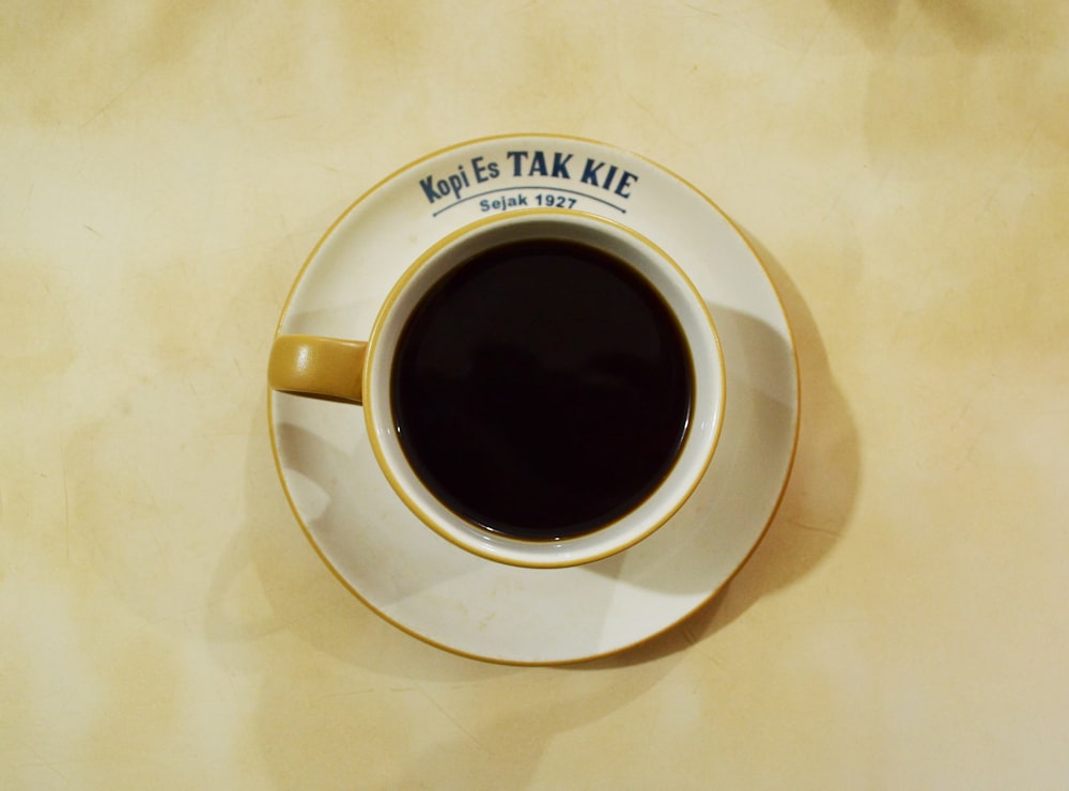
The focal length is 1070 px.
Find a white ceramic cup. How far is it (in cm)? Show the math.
Position in the image: (377, 367)
Edges: (272, 363), (724, 399)
Span in the image = √((724 - 272)² + (399 - 363)²) = 453 px
Actual span ≈ 10.9 cm
Distance from the camera = focal length × actual span / span in the image = 1070 × 10.9 / 453 = 25.7 cm
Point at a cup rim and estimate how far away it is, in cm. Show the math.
Position in the image: (526, 544)
Edges: (532, 211), (539, 567)
Span in the image = √((539 - 532)² + (567 - 211)²) = 356 px
Actual span ≈ 8.5 cm
Distance from the camera = focal length × actual span / span in the image = 1070 × 8.5 / 356 = 25.5 cm
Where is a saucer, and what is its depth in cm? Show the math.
Position in the image: (469, 579)
Edges: (521, 661), (551, 139)
Span in the image = √((551 - 521)² + (661 - 139)²) = 523 px
Actual span ≈ 14.0 cm
Distance from the camera = focal length × actual span / span in the image = 1070 × 14.0 / 523 = 28.6 cm
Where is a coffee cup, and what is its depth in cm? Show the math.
Position in the image: (531, 385)
Edges: (268, 366), (724, 401)
Span in the image = √((724 - 268)² + (401 - 366)²) = 457 px
Actual span ≈ 11.9 cm
Distance from the camera = focal length × actual span / span in the image = 1070 × 11.9 / 457 = 27.9 cm
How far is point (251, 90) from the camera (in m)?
0.315
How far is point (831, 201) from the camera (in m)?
0.314
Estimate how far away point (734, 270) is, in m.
0.285
